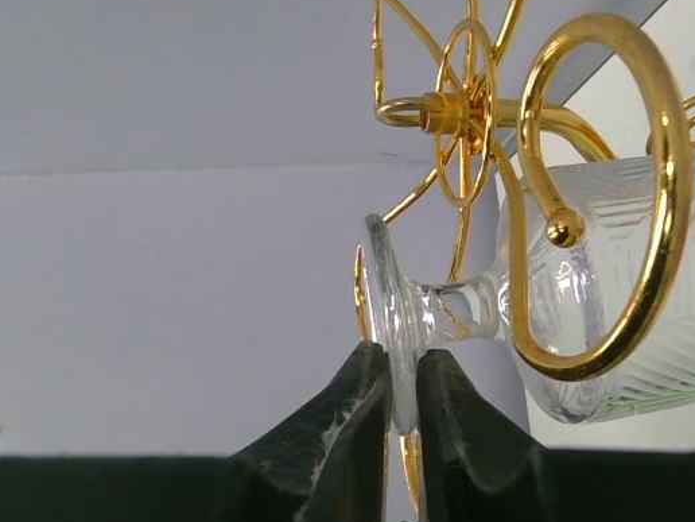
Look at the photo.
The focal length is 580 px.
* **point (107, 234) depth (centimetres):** 86.3
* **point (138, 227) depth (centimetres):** 87.1
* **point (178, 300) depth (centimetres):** 85.4
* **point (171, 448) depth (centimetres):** 80.2
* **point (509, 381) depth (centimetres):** 89.7
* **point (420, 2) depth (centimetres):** 57.2
